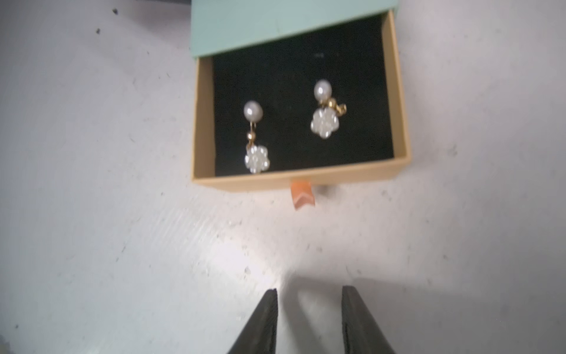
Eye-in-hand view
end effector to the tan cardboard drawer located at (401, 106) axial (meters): 0.023
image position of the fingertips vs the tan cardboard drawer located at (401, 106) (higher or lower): lower
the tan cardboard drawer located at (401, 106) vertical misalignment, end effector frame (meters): up: 0.076
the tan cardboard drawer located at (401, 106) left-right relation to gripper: right
